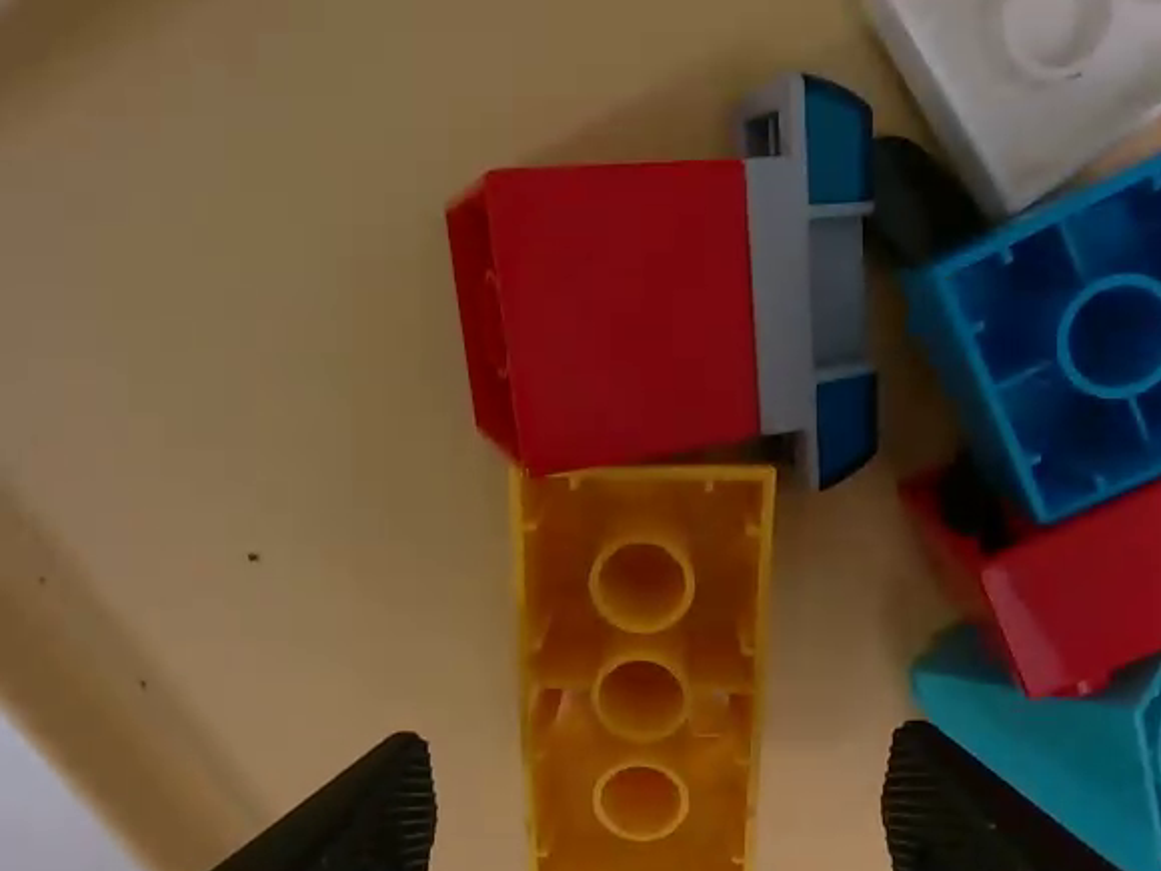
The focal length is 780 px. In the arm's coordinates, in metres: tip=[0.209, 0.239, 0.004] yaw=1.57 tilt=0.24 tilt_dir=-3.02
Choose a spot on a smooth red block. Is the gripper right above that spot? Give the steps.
Smooth red block: pixel (625, 311)
Going straight down, the gripper lands at: (664, 711)
Gap right in the picture ≈ -0.004 m
Gap up in the picture ≈ 0.055 m
Picture right, in the arm's axes = (cos(yaw), sin(yaw)) = (cos(1.57), sin(1.57)) = (0.001, 1.000)
Picture up, in the arm's axes = (-sin(yaw), cos(yaw)) = (-1.000, 0.001)
Move = gap right × picture right + gap up × picture up = -0.004 × (0.001, 1.000) + 0.055 × (-1.000, 0.001) = (-0.055, -0.004) m
Target = tip + move = (0.209, 0.239) + (-0.055, -0.004) = (0.154, 0.235) m
Distance to move = √((-0.055)² + (-0.004)²) = 0.055 m
Lined up (within 0.02 m)? 0.055 ≥ 0.02, so no
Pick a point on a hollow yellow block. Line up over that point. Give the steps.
Hollow yellow block: pixel (641, 851)
Going straight down, the gripper lands at: (664, 711)
Gap right in the picture ≈ -0.003 m
Gap up in the picture ≈ -0.025 m
Picture right, in the arm's axes = (cos(yaw), sin(yaw)) = (cos(1.57), sin(1.57)) = (0.001, 1.000)
Picture up, in the arm's axes = (-sin(yaw), cos(yaw)) = (-1.000, 0.001)
Move = gap right × picture right + gap up × picture up = -0.003 × (0.001, 1.000) + (-0.025) × (-1.000, 0.001) = (0.025, -0.003) m
Target = tip + move = (0.209, 0.239) + (0.025, -0.003) = (0.234, 0.236) m
Distance to move = √(0.025² + (-0.003)²) = 0.025 m
Lined up to begin with (within 0.02 m)? 0.025 ≥ 0.02, so no
